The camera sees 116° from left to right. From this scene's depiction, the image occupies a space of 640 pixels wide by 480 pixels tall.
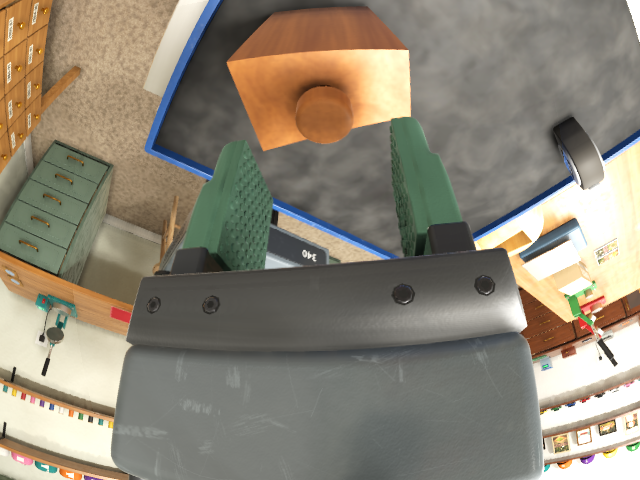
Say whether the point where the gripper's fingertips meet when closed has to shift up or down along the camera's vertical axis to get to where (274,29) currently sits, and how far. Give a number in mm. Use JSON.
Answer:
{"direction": "up", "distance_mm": 101}

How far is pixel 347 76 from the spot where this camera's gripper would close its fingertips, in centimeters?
5.5

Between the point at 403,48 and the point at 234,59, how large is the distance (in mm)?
84

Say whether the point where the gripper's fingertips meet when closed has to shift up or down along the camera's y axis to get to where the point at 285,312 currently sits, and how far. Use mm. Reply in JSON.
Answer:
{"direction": "down", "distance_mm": 47}

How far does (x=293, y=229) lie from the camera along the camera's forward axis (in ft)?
6.848

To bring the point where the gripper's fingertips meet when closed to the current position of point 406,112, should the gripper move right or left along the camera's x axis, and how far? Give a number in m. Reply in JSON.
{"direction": "right", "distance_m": 0.046}

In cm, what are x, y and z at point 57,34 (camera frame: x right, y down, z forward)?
(-117.6, -92.0, 85.1)

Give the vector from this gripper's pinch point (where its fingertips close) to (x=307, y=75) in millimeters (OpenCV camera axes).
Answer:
(-8, -51, 18)

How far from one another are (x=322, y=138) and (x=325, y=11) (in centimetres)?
12.7

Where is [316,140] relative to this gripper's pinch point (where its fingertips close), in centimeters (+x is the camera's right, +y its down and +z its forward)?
(-0.4, -1.7, 2.3)

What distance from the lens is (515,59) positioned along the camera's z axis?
8.71 inches

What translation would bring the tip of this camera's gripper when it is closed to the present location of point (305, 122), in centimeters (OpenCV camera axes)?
(-0.9, -2.3, 1.4)

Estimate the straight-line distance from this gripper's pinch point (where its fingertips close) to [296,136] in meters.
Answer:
0.061

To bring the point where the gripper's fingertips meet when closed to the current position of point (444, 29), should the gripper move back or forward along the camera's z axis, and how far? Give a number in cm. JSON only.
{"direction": "forward", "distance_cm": 8.3}

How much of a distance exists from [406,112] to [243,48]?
3.83 inches

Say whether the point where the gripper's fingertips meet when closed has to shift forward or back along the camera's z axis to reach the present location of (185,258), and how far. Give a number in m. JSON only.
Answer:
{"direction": "back", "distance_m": 0.042}

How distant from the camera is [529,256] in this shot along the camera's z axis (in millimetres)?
752

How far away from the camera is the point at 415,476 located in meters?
0.042

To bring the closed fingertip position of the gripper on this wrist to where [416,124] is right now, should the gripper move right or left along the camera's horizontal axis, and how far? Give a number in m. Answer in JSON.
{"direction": "right", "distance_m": 0.032}

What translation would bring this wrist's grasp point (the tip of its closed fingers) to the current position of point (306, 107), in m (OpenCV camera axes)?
(-0.008, -0.028, 0.007)
